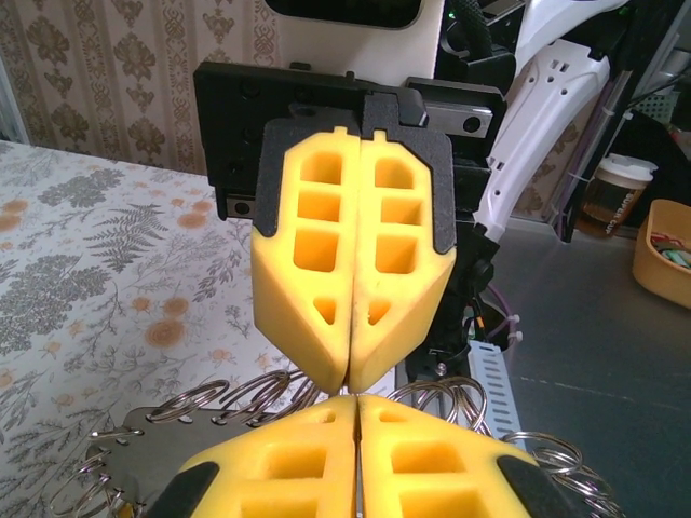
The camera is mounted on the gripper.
From this vantage point, how far off is point column 63, row 391? I need it in metres.

about 0.388 metres

From this vantage point, how far off is point column 148, row 298? I need it in metres.

about 0.493 metres

From this vantage point, how far off is point column 346, row 441? I need it in metres.

about 0.070 metres

From this vantage point, how far off is point column 188, row 308? I need it in metres.

about 0.490 metres

From this vantage point, how far off is point column 191, row 382? I need it in metres.

about 0.415 metres

From this vantage point, how far off is point column 384, row 257? I need it in metres.

about 0.106 metres

